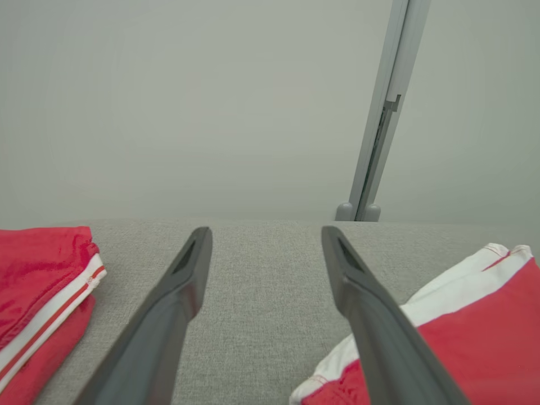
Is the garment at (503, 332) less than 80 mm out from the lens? no
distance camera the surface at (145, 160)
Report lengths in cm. 65.0 cm
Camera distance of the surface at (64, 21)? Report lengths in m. 0.515 m
